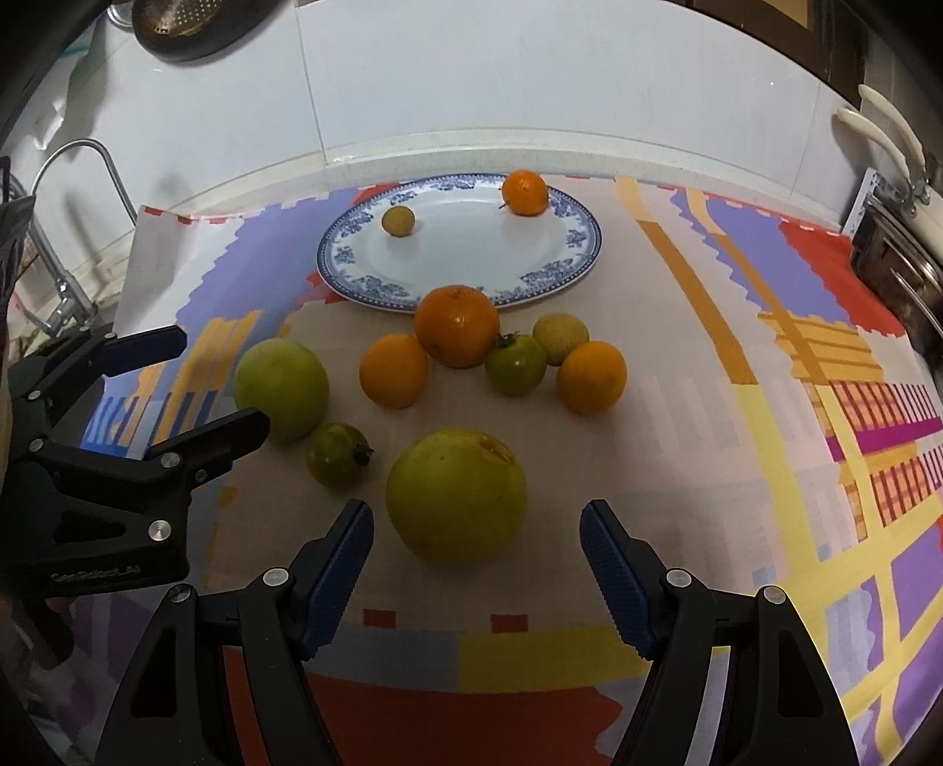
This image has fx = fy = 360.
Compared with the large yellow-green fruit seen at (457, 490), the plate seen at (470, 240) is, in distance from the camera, farther.
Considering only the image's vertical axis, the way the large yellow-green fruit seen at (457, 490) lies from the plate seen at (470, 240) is down.
